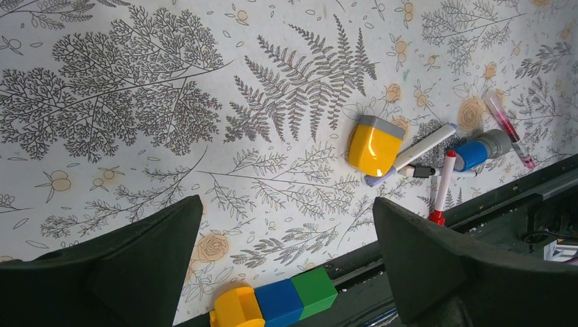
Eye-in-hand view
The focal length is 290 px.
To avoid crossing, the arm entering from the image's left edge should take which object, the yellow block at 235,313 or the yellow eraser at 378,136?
The yellow block.

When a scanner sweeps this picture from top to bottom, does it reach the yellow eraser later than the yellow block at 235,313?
No.

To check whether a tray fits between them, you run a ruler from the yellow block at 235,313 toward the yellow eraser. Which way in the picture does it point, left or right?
Right.

